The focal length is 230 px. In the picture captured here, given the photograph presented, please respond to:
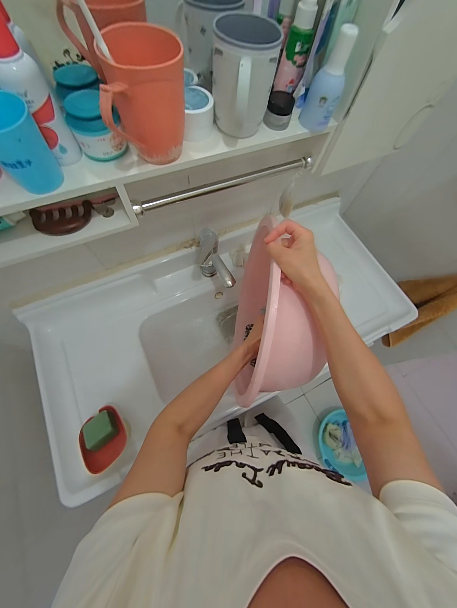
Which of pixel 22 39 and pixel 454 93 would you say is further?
pixel 454 93

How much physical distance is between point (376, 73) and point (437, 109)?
32.2 cm

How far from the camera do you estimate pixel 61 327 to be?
1.997ft

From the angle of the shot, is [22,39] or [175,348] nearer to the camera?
[22,39]

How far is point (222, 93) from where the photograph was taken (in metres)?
0.311

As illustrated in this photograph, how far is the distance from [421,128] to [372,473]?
33.81 inches

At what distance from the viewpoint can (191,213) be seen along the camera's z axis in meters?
0.569

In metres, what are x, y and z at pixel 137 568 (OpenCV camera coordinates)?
(-0.067, 0.195, 0.167)

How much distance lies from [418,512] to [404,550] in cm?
3.4

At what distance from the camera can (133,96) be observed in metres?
0.243

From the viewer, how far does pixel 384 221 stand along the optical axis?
835mm

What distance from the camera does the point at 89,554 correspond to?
188mm

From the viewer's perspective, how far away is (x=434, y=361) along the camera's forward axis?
53.84 inches

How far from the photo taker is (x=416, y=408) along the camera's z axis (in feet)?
4.555

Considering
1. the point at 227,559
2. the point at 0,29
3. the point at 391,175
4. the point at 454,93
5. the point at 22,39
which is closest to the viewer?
the point at 227,559

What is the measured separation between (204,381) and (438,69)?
26.89 inches

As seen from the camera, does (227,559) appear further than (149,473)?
No

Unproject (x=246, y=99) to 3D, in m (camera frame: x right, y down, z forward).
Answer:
(0.023, -0.254, 0.281)

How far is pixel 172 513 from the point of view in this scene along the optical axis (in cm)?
21.2

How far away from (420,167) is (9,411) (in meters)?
1.325

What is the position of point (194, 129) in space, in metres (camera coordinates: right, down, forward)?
(-0.050, -0.260, 0.338)

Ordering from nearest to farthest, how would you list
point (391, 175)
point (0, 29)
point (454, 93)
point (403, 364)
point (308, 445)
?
point (0, 29) < point (454, 93) < point (391, 175) < point (308, 445) < point (403, 364)

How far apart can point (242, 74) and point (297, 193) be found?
44.1cm
